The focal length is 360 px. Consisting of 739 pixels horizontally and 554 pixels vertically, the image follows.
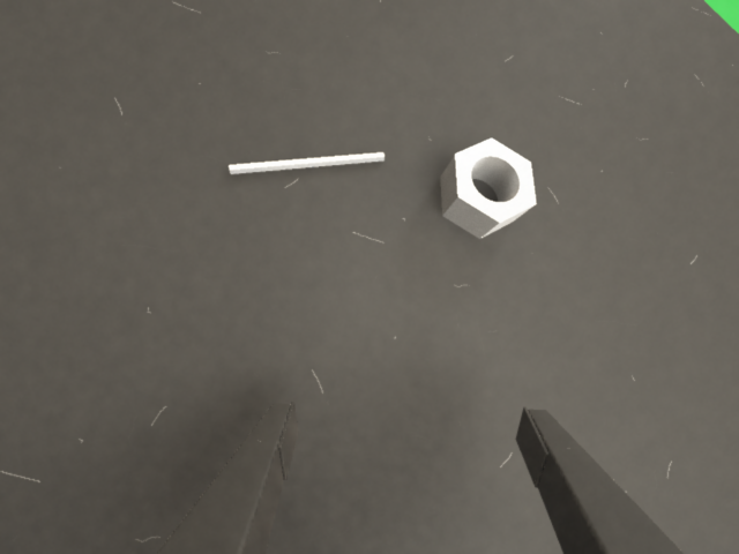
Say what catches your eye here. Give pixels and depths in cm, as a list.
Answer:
- nut (495, 174): 18.2 cm

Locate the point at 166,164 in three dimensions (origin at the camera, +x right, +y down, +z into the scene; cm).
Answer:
(-9.3, -5.2, 16.4)

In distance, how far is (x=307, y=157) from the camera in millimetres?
177

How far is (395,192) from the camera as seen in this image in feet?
0.590

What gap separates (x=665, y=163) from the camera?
0.709 ft

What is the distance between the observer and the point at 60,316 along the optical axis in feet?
0.460

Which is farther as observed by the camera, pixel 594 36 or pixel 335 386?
pixel 594 36

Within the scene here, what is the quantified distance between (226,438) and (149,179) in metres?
0.117

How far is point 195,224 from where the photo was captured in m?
0.159

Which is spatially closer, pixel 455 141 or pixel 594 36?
pixel 455 141

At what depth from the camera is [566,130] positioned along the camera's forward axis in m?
0.210

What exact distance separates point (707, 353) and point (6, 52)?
373 mm

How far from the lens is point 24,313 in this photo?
139 millimetres

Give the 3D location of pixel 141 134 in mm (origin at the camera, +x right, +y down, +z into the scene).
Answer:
(-106, -66, 166)

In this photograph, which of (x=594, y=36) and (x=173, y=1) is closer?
(x=173, y=1)

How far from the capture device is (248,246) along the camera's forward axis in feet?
0.526

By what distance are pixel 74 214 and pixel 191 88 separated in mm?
80

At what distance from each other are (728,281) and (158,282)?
293mm
